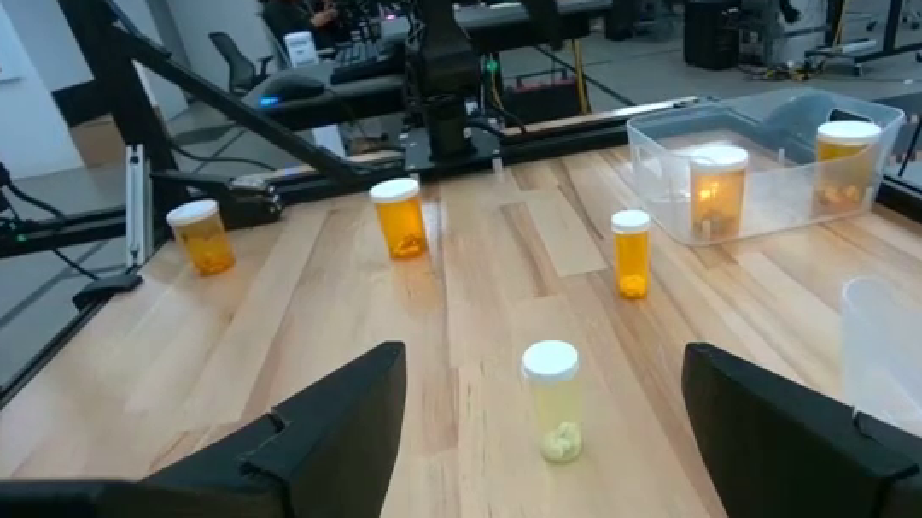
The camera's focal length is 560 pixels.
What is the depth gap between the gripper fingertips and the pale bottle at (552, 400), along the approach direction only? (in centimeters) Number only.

13.9

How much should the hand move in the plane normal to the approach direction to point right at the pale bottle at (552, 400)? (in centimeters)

right: 1.3, down: 10.2

